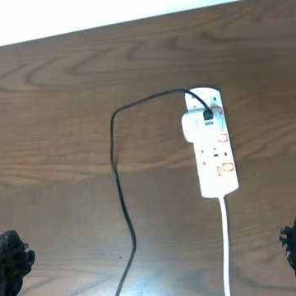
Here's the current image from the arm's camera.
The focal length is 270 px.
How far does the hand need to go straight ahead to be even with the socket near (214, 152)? roughly 35.9 cm
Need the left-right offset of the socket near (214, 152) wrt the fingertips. right by 11.8 cm
